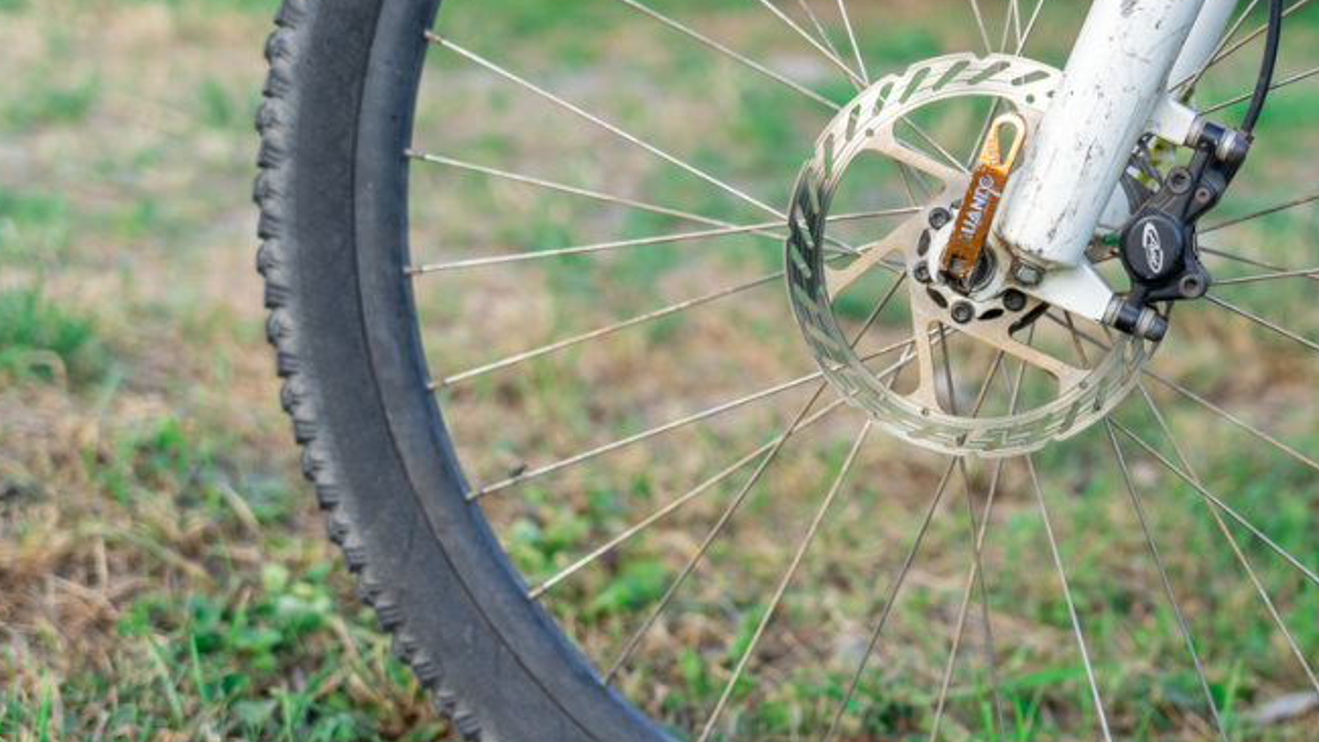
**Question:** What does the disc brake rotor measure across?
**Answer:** 6.2 inches

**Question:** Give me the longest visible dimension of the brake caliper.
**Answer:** 3.4 inches

